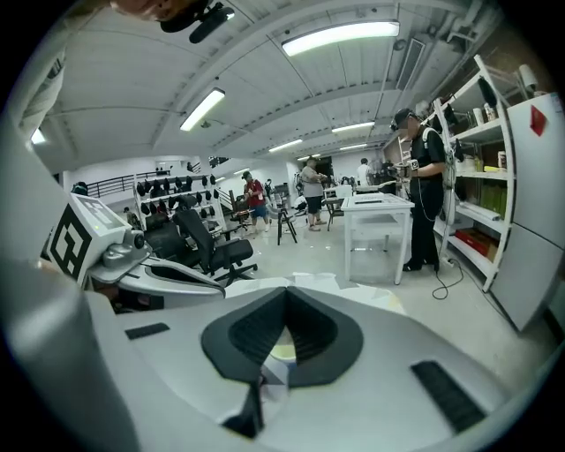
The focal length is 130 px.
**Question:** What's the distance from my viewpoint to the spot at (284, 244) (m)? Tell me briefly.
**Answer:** 2.55 metres, roughly.

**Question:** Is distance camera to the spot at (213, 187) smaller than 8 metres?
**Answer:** Yes

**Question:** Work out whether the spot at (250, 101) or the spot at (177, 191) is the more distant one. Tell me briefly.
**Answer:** The spot at (177, 191) sits farther back.

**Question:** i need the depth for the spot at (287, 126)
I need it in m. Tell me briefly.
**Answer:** The spot at (287, 126) sits about 3.49 metres away.

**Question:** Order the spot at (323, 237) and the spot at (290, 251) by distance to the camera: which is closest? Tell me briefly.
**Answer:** Looks like the spot at (290, 251).

